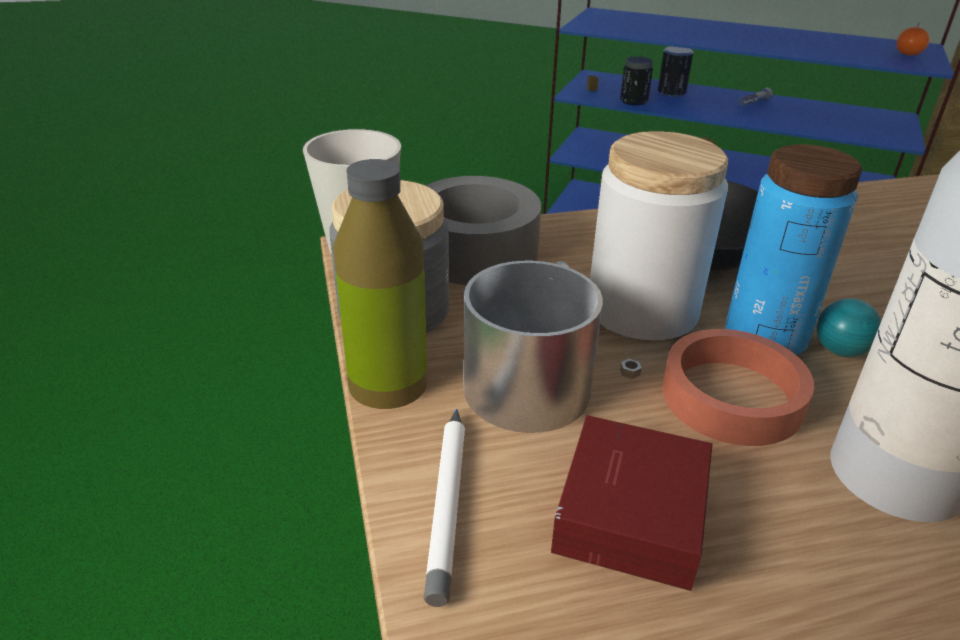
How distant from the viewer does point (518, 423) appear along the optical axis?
471 millimetres

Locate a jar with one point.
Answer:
(657, 233)

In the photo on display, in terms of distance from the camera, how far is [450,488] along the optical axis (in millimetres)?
418

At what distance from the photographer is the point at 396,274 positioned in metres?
0.435

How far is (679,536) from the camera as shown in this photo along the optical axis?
372 mm

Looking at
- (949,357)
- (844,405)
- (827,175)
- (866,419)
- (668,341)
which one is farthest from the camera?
(668,341)

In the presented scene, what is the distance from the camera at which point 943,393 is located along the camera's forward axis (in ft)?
1.228

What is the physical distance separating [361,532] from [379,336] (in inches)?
31.83

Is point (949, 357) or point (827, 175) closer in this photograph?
point (949, 357)

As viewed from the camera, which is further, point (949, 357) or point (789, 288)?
point (789, 288)

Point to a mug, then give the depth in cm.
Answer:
[525,363], 44.3 cm

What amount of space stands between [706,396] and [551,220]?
0.295 m

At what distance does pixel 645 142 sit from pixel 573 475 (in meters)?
0.249

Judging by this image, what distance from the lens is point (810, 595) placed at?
1.245 ft

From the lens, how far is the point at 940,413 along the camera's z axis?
0.380 meters

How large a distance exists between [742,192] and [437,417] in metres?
0.380

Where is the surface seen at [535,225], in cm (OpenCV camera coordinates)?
(4.6, -7.9, 62.1)

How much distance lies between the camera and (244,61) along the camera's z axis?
3.288 m

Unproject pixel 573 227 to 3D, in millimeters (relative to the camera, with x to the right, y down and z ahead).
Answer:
(88, -87, 705)
